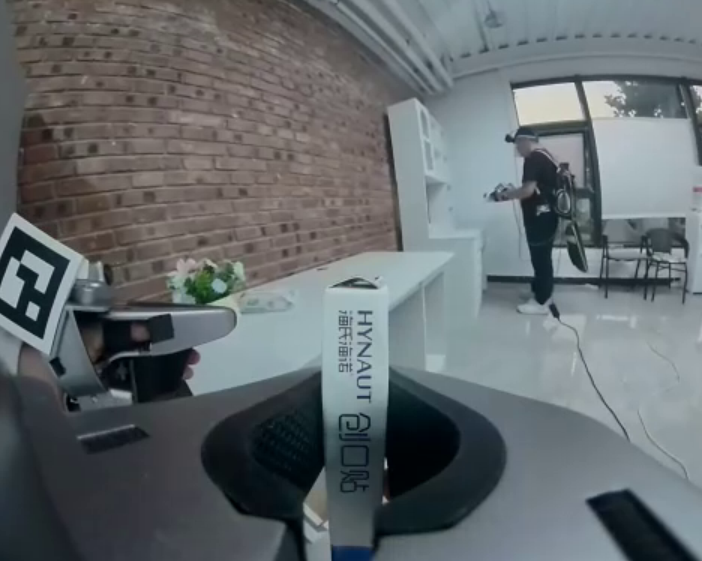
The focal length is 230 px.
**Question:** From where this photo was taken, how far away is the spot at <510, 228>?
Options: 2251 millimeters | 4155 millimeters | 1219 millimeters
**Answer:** 2251 millimeters

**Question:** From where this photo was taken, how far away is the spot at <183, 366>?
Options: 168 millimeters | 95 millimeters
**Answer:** 168 millimeters

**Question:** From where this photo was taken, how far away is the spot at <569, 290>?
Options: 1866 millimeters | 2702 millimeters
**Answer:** 1866 millimeters

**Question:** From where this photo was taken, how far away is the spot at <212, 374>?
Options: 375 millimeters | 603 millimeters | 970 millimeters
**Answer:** 375 millimeters

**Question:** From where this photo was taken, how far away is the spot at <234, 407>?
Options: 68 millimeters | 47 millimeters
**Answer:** 68 millimeters

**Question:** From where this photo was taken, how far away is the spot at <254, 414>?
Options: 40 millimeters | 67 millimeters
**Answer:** 67 millimeters

